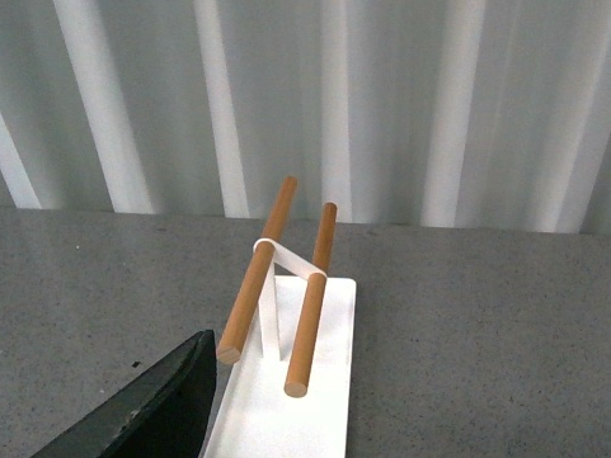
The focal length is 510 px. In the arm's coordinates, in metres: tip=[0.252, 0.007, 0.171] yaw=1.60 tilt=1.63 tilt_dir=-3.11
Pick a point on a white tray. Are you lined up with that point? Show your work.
White tray: at (276, 435)
Going straight down, the gripper lands: below the picture
Error right in the picture ≈ -0.081 m
Error up in the picture ≈ 0.219 m
Picture right, in the arm's axes = (cos(yaw), sin(yaw)) = (cos(1.60), sin(1.60)) = (-0.029, 1.000)
Picture up, in the arm's axes = (-sin(yaw), cos(yaw)) = (-1.000, -0.029)
Move = error right * picture right + error up * picture up = -0.081 * (-0.029, 1.000) + 0.219 * (-1.000, -0.029) = (-0.217, -0.087) m
Goal = tip + move = (0.252, 0.007) + (-0.217, -0.087) = (0.035, -0.080) m
Length of the move = sqrt((-0.217)^2 + (-0.087)^2) = 0.234 m
Lined up (within 0.02 m)? 0.234 >= 0.02, so no
